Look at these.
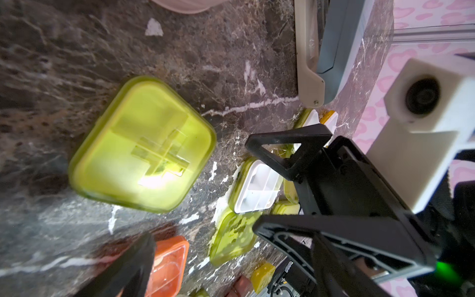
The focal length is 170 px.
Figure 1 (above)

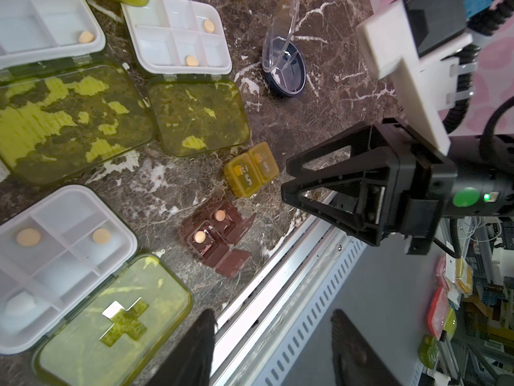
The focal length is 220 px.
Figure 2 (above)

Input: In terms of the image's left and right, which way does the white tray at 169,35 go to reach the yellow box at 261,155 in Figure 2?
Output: Right.
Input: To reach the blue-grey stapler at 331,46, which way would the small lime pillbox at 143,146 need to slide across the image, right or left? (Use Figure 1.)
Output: Right.
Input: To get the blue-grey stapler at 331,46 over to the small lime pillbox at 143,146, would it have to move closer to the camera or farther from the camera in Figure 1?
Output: Closer.
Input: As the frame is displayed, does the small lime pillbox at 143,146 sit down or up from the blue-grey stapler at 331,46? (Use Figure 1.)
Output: Down.
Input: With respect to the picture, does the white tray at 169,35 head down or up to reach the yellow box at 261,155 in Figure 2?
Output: Down.
